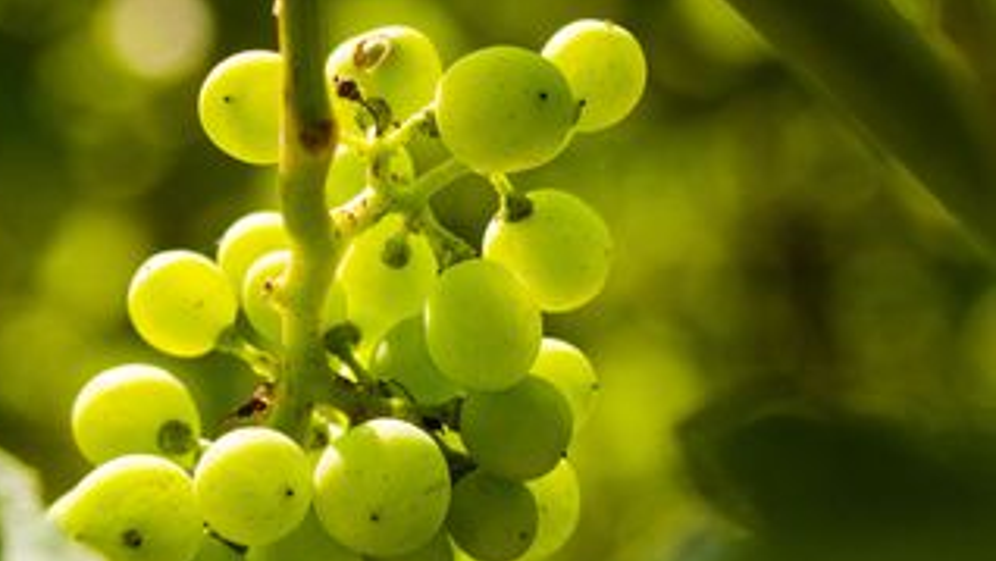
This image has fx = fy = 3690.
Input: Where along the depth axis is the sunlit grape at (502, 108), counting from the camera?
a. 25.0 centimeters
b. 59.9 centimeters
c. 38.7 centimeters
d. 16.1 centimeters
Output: c.
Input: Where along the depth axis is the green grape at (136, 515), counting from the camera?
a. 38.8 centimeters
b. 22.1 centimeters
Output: a.
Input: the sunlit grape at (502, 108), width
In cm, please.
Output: 1.3 centimeters
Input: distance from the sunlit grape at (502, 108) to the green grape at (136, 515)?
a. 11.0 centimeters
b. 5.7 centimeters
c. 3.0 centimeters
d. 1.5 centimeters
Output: b.
